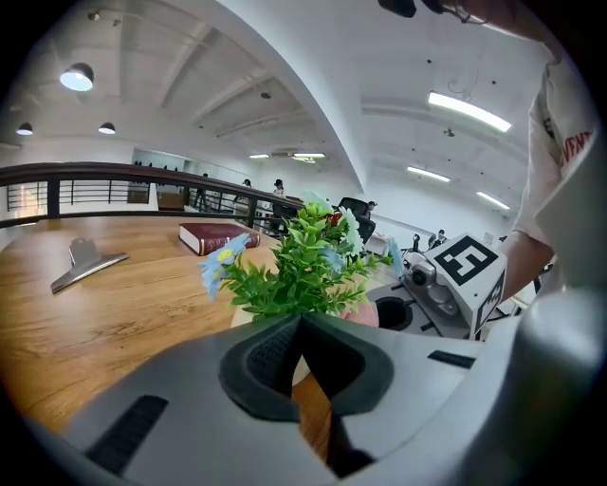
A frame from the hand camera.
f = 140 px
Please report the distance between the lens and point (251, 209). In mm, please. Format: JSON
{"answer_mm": 1142}

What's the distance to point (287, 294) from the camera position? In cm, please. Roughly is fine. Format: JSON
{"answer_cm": 12}

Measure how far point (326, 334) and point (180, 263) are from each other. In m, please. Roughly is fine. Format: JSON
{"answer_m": 0.33}

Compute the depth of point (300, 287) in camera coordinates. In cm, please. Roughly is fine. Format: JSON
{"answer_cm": 12}

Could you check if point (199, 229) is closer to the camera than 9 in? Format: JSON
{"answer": false}

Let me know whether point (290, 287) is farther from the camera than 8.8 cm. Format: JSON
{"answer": true}

